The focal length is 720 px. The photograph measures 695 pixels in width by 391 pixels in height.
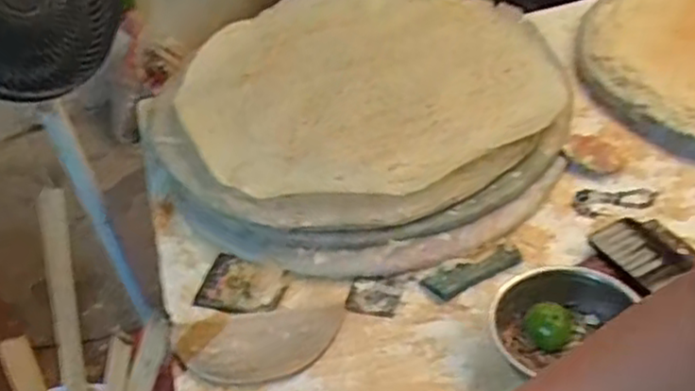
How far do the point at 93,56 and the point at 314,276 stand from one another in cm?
43.6

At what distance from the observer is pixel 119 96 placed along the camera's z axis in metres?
2.309

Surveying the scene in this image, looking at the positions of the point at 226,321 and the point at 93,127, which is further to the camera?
the point at 93,127

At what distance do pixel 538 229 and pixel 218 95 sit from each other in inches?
20.91

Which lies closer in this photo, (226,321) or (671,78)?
(226,321)

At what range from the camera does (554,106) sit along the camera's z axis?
1.019m

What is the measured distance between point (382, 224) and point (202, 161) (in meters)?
0.290

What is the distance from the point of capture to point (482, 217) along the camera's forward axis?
955 millimetres

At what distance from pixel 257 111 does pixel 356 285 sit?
14.08 inches

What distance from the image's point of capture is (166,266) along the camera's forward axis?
990 millimetres

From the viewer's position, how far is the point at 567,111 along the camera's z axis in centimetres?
106.5

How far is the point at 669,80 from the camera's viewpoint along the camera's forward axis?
109.0cm

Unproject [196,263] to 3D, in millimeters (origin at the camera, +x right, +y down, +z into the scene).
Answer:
(-208, 93, 982)

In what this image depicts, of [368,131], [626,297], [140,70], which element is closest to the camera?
[626,297]

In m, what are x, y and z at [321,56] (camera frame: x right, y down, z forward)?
(-0.044, -0.232, 1.211)

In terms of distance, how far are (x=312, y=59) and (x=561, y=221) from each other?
500 mm

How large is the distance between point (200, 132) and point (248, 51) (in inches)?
8.66

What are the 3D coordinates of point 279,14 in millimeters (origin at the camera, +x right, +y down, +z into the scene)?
(-122, -325, 1307)

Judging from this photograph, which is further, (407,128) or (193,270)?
(407,128)

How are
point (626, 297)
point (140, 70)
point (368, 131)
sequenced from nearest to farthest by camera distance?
point (626, 297)
point (368, 131)
point (140, 70)

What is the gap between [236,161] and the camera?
1036 mm

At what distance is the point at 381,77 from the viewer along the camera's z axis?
1.154 m

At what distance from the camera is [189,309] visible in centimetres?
90.5
